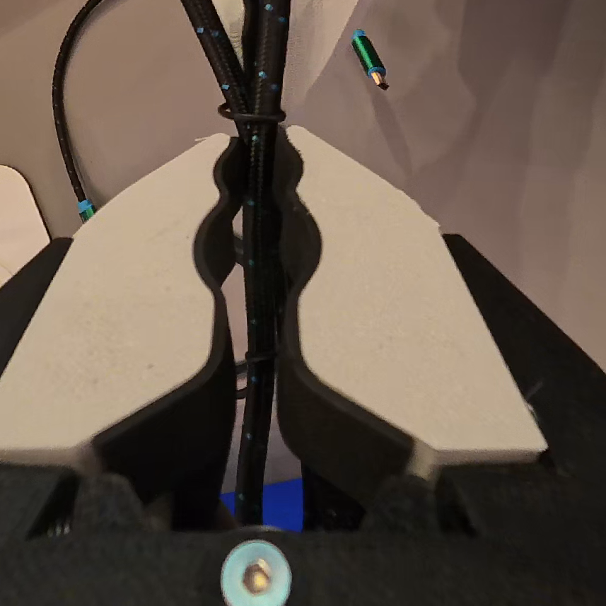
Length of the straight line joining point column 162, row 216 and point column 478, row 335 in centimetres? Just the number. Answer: 5.3
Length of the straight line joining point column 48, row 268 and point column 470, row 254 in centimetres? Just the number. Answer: 6.6
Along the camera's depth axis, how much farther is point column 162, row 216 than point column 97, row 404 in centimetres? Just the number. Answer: 2.5
